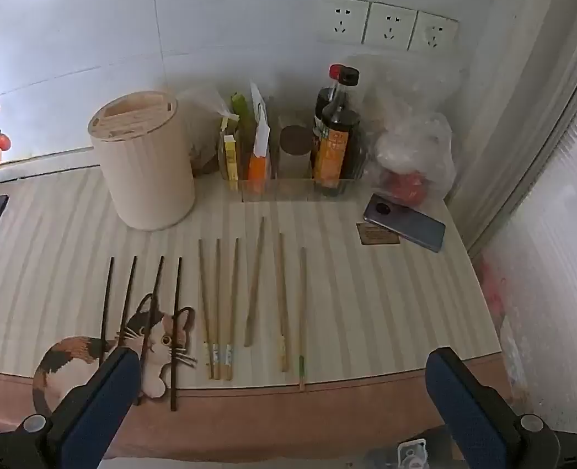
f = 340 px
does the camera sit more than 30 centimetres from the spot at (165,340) Yes.
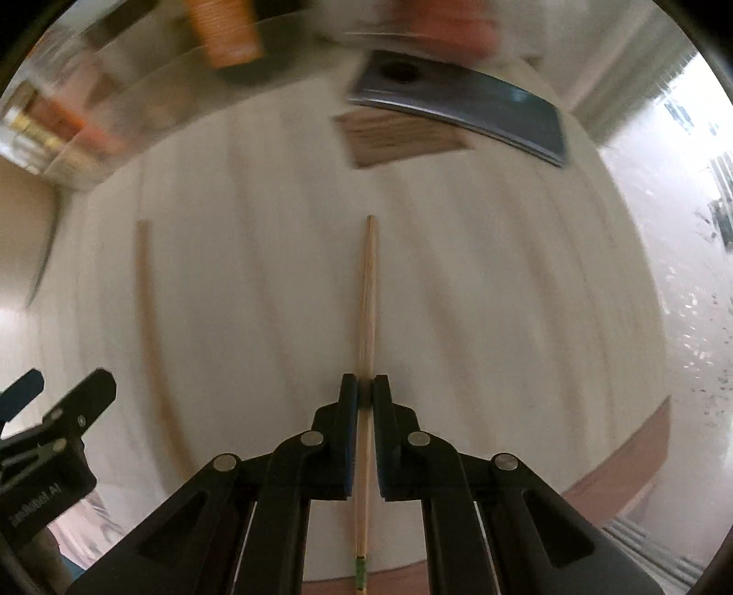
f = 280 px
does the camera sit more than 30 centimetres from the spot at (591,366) No.
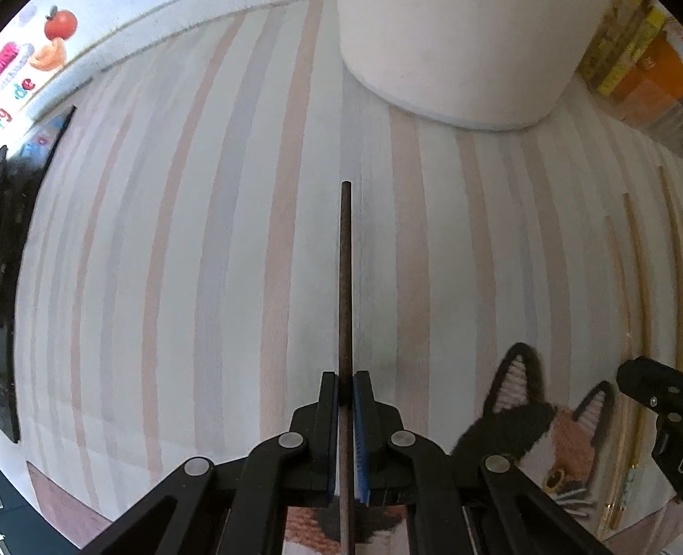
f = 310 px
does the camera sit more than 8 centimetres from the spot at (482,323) Yes.
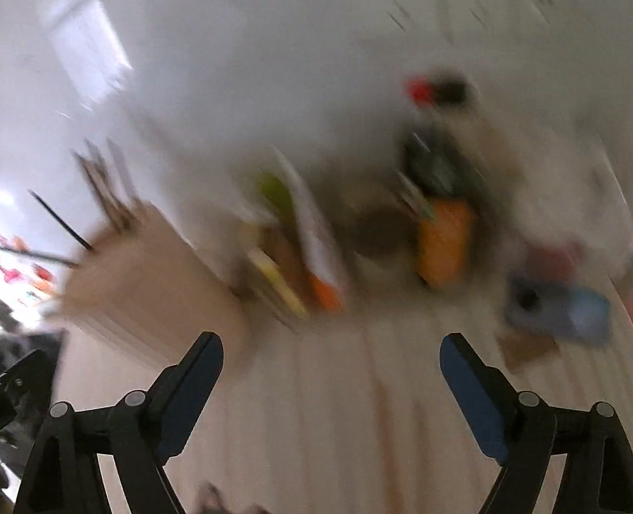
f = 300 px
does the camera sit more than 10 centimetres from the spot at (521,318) Yes.
